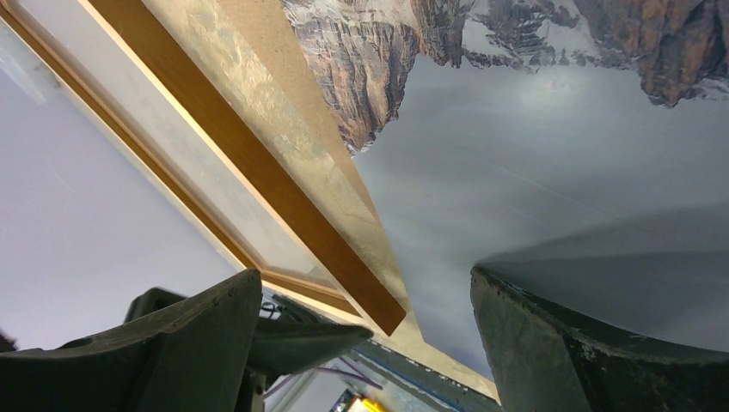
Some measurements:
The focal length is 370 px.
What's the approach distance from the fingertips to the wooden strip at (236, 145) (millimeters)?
82 millimeters.
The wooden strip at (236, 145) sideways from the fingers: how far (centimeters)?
7.1 centimeters left.
